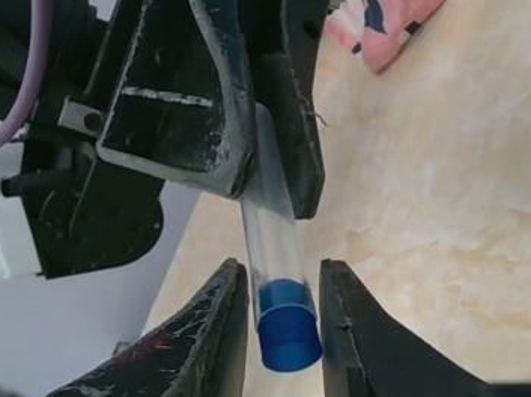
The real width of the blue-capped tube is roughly 1.2 centimeters.
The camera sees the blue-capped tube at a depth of 13.9 centimeters.
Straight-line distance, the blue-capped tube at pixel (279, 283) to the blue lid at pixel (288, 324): 1.0 centimeters.
